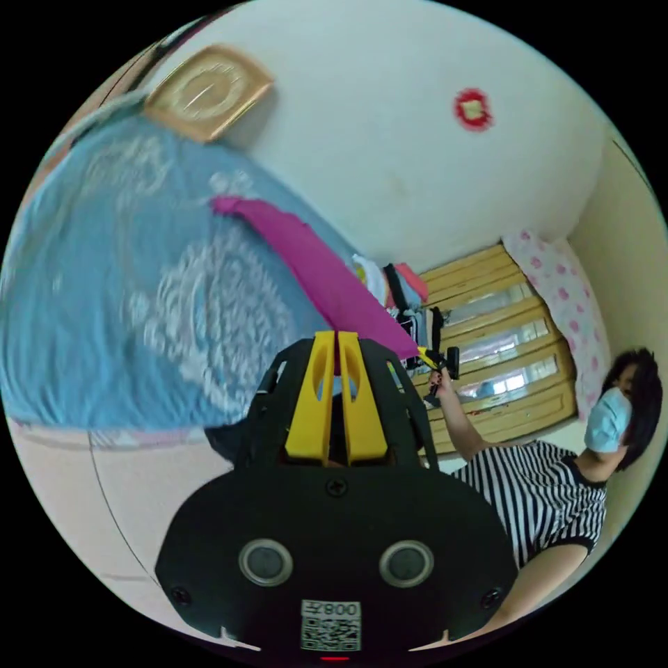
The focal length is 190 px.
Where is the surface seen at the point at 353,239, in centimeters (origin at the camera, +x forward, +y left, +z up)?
(159.8, -14.1, 90.5)

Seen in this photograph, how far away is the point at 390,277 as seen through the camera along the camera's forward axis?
1818 mm

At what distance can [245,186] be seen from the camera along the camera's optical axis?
2.208 ft

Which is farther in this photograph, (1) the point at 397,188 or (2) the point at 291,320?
(1) the point at 397,188

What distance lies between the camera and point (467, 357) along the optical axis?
6.747 ft

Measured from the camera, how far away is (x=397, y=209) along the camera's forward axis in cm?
133.1

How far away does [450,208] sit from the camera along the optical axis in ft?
4.374

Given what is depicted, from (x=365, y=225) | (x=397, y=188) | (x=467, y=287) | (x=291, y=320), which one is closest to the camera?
(x=291, y=320)

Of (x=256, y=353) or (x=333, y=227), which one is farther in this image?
(x=333, y=227)

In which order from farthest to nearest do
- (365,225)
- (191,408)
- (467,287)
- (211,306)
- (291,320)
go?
(467,287)
(365,225)
(291,320)
(211,306)
(191,408)

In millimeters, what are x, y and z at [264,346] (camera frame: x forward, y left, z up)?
(565, 219, -16)

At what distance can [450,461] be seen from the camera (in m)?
1.782

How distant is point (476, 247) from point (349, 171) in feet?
6.416

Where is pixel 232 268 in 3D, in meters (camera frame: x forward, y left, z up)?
(0.535, 0.329, 0.227)

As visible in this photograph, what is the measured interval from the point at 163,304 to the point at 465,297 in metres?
2.635

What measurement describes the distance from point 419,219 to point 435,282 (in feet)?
3.285

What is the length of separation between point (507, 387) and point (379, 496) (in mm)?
2691

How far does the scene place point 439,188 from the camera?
112.7 cm

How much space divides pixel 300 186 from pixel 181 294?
43.20 inches

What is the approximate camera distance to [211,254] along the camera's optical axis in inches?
18.60

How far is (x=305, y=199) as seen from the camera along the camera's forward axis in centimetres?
111.0

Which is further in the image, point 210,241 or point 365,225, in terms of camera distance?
point 365,225

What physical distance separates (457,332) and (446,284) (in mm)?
607
